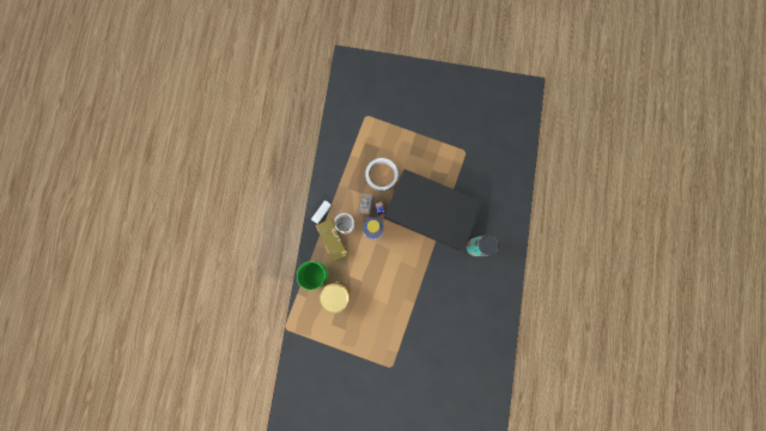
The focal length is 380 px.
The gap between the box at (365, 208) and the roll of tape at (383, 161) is 2.7 cm.
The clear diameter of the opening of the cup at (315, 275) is 7.1 cm.
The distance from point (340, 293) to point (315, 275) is 13.7 cm.
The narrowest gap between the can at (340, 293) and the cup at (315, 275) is 1.0 cm.
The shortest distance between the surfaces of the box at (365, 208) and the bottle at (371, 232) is 1.5 cm.
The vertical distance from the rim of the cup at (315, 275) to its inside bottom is 8.4 cm.
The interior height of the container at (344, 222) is 5.3 cm.
